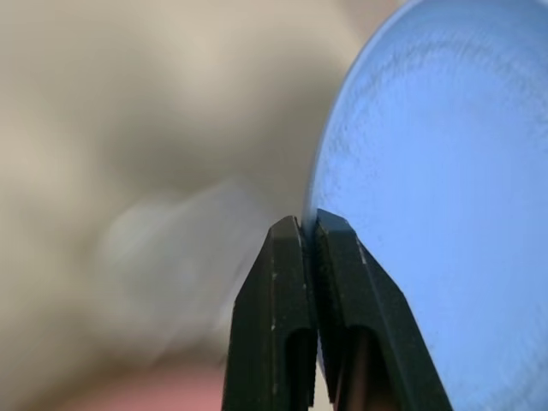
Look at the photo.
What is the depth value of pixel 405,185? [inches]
5.1
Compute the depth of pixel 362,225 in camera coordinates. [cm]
12.0
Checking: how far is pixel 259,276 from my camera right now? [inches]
2.8
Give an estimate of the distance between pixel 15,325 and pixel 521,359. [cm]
21.4
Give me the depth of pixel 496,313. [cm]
14.9
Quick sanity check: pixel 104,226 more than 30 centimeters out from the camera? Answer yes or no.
No
